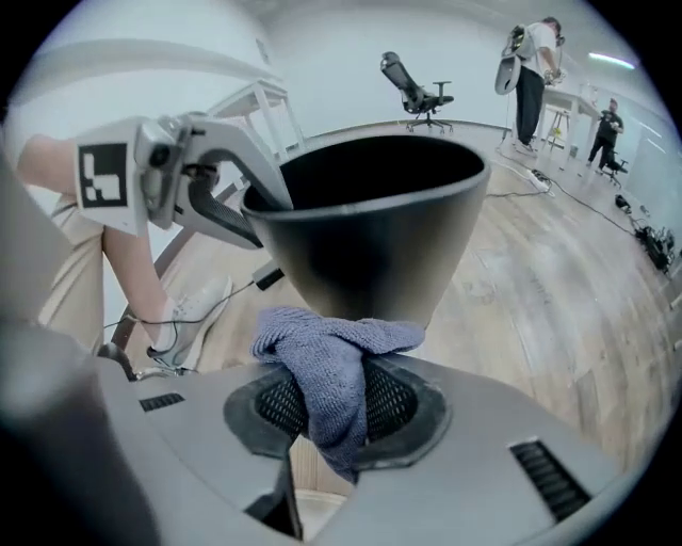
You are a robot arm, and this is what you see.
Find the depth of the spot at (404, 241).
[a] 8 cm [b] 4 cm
a

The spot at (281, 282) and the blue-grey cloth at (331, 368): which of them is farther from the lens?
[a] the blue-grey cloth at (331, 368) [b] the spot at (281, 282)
b

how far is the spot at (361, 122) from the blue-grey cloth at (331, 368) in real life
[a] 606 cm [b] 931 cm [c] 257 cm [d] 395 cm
d

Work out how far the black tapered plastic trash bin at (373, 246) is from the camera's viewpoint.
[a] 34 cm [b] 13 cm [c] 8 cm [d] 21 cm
c

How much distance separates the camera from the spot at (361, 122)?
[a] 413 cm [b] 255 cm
b

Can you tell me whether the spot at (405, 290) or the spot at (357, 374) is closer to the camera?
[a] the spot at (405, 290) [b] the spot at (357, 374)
b

